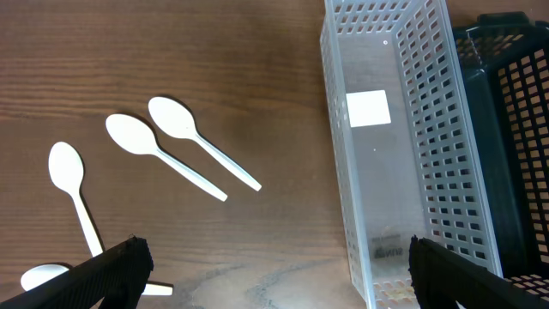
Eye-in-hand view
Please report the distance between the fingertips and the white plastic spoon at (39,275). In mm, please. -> 358
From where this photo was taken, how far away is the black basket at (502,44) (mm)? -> 324
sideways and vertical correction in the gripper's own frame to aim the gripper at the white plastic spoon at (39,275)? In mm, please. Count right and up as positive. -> [-267, -186]
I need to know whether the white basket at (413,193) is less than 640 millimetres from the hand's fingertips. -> Yes
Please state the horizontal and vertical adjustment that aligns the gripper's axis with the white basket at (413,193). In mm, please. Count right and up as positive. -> [+172, -125]
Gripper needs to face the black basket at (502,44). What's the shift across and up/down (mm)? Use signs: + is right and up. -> [+265, +46]
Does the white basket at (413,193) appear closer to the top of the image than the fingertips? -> Yes
